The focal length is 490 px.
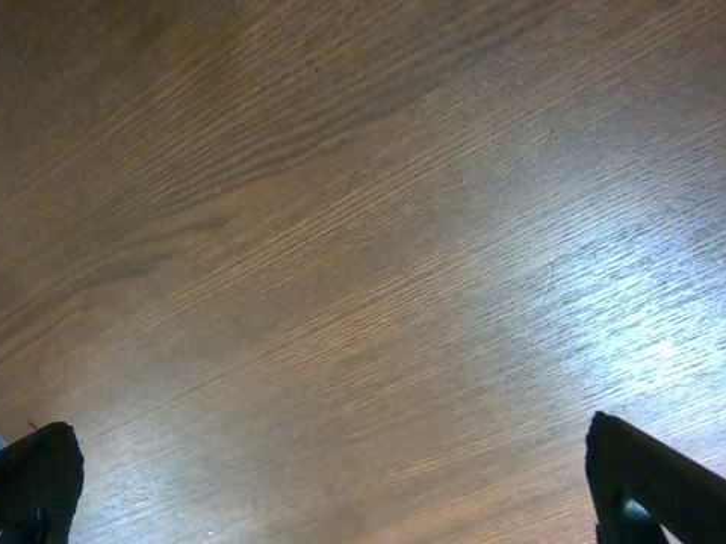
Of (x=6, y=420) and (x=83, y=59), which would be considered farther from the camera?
(x=6, y=420)

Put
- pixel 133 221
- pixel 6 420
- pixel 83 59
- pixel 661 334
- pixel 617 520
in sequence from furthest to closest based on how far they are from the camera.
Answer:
pixel 6 420 > pixel 661 334 > pixel 133 221 > pixel 83 59 > pixel 617 520

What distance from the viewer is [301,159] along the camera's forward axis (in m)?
0.232

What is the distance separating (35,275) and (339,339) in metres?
0.174

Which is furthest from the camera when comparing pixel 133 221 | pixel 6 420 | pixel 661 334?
pixel 6 420

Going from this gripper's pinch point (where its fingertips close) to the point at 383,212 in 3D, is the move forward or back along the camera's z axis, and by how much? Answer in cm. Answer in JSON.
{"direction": "forward", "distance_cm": 14.8}

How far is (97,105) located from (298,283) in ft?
0.432

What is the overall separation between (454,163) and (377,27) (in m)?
0.069

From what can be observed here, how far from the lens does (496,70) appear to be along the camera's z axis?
21.8 cm

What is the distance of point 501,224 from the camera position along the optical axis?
0.244 metres

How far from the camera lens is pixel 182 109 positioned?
224 mm

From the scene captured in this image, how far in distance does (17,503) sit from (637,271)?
26.2 centimetres

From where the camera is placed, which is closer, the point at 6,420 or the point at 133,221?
the point at 133,221

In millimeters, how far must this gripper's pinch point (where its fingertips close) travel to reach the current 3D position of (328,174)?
163

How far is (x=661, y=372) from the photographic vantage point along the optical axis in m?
0.273

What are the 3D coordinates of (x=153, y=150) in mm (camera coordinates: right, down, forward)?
(-103, -60, 231)

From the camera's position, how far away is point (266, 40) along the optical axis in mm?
213

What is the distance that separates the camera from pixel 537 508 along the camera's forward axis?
31.0 cm

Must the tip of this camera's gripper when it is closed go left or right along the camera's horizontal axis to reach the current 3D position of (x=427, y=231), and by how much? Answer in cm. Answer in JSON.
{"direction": "right", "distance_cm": 4.1}

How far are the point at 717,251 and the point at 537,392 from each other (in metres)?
0.109

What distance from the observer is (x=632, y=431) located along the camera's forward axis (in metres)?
0.088

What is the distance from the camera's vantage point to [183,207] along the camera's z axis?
0.793 feet

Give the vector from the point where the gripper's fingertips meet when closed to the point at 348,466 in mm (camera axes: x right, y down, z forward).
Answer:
(1, 85, 207)

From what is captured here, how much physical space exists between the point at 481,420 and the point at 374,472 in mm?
73

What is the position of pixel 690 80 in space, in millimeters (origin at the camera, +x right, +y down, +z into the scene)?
(137, -81, 220)

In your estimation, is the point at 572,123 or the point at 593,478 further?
the point at 572,123

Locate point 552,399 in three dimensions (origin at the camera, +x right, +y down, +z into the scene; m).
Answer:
(0.103, 0.070, 0.280)
